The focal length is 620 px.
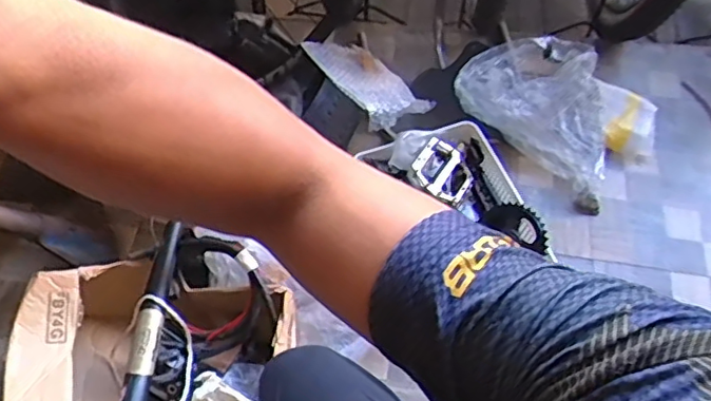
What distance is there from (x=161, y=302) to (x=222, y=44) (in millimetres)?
466

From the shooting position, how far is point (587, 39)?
1286 millimetres

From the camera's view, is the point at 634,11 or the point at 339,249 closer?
the point at 339,249

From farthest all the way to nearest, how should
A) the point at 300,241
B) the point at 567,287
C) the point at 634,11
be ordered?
the point at 634,11
the point at 300,241
the point at 567,287

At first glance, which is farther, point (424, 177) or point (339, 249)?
point (424, 177)

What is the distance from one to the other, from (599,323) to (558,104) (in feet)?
2.992

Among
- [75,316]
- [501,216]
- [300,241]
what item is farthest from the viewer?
[501,216]

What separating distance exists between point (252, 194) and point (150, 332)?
0.604 meters

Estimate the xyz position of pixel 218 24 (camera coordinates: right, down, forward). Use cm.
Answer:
(-23.5, -30.2, 107.3)

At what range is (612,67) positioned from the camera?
1.245 meters

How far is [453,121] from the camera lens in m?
1.102

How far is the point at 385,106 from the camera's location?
1038 millimetres

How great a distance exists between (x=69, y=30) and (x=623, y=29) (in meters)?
1.161

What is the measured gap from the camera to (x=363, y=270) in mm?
296

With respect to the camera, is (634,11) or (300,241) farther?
(634,11)

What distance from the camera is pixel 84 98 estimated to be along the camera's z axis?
0.223 metres

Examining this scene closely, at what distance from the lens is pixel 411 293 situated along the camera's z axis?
0.288 meters

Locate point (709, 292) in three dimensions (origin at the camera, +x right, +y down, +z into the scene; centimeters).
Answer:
(57.6, 15.0, 101.4)

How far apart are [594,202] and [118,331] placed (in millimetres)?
816

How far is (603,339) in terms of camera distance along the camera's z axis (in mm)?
251

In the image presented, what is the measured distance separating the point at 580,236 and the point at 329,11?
654 millimetres

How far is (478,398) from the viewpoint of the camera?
28.7 cm

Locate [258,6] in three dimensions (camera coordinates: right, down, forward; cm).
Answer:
(-20.6, -41.3, 133.0)
